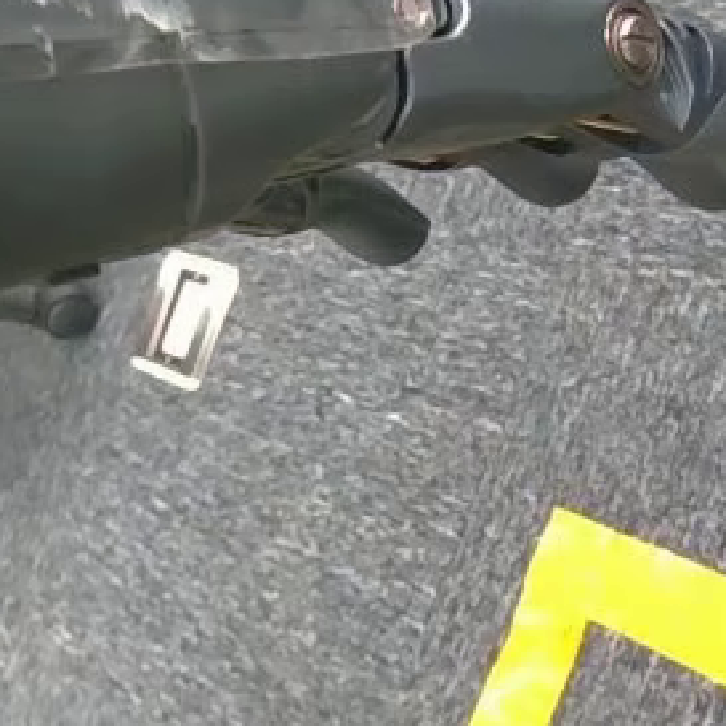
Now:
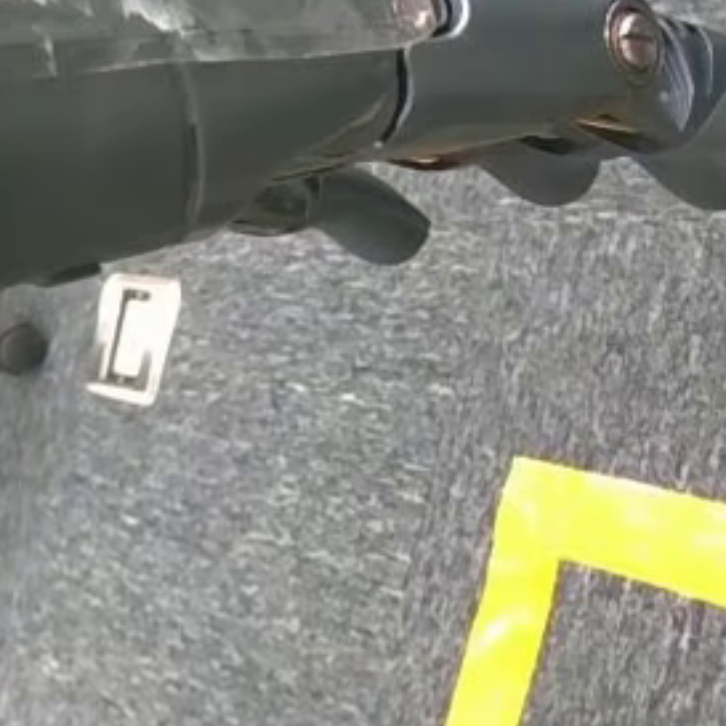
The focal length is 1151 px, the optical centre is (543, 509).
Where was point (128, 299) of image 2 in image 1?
[186, 279]
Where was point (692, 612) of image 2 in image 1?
[717, 699]
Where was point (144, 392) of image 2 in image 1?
[190, 376]
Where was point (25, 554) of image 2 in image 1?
[51, 519]
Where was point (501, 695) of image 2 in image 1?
out of view
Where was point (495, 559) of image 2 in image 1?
[523, 609]
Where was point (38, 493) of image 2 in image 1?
[72, 460]
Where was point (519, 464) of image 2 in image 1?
[559, 515]
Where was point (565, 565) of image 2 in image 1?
[593, 626]
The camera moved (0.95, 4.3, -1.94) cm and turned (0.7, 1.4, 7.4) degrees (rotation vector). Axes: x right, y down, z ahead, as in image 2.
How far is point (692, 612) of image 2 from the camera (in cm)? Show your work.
Match in image 1: (717, 699)
Lens distortion: small
Without the rotation = (717, 699) rotated by (-0.7, -1.4, -7.4) degrees = (713, 691)
Shift in y = 691 - 612 = 79 px
Pixels from centre = 691 - 509 = 182 px
Depth = (focal length * move down - pixels from centre * move ahead) / shift = (1151 * 4.3 - 182 * (-1.94)) / 79 = (4949.3 - (-353.08)) / 79 = 5302.38 / 79 = 67.1 cm
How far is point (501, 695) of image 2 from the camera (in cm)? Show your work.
Match in image 1: out of view, so can't triangulate
Depth by eye ≈ 74.3 cm
